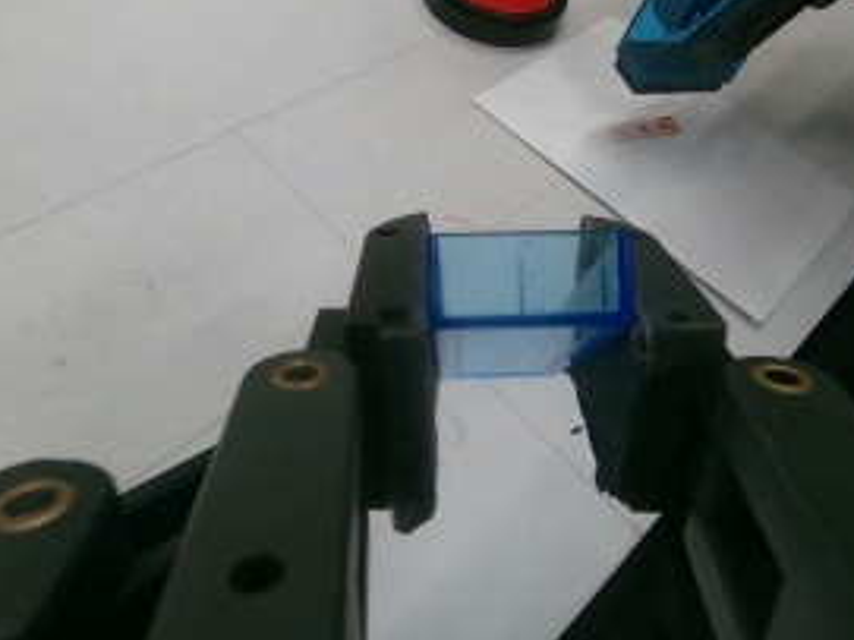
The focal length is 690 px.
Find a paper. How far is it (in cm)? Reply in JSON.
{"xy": [710, 184], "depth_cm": 28.9}
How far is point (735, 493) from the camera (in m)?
0.082
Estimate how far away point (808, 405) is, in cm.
7.6
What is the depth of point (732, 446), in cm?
7.7
